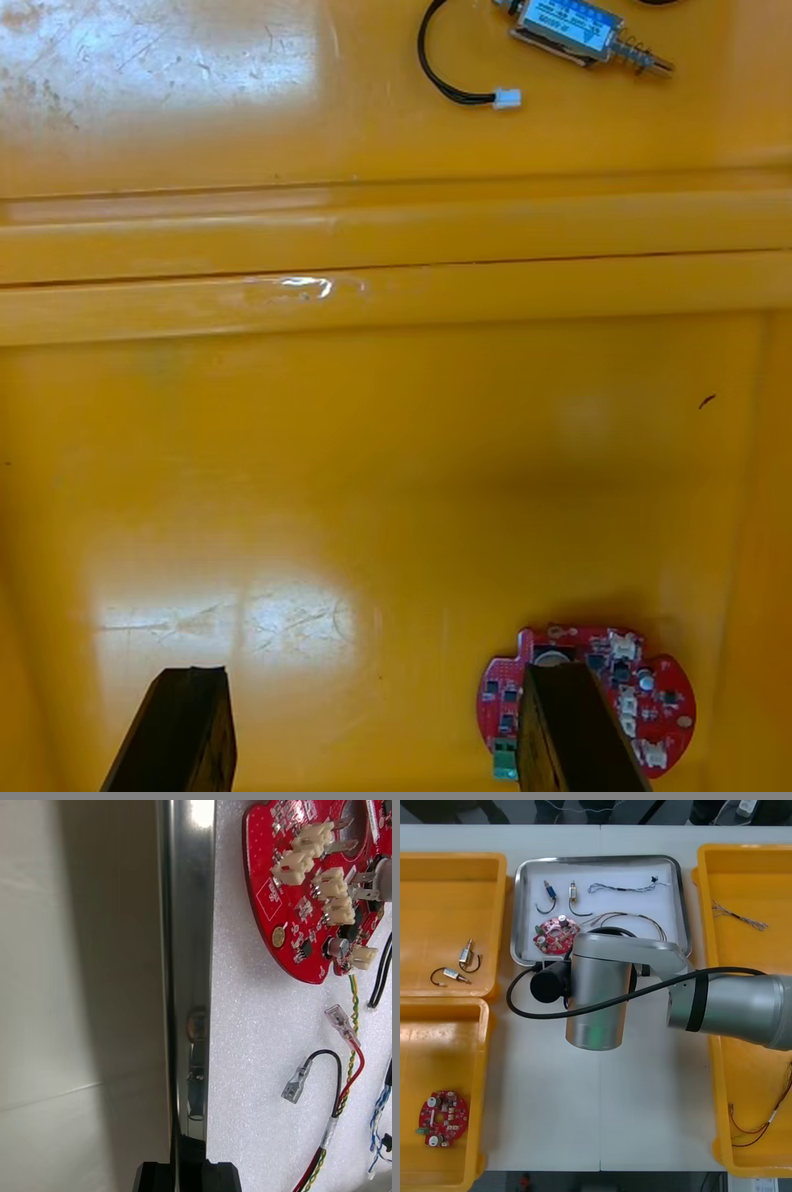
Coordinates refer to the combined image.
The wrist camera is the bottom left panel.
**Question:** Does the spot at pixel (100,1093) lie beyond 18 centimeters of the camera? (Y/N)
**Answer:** N

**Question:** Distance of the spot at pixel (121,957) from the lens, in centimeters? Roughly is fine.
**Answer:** 11

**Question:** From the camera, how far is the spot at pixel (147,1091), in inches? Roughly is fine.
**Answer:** 5

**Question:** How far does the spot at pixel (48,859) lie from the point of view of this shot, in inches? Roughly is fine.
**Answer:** 3

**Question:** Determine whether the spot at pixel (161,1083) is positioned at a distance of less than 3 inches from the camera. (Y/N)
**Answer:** N

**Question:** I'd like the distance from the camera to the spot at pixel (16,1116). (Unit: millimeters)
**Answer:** 103

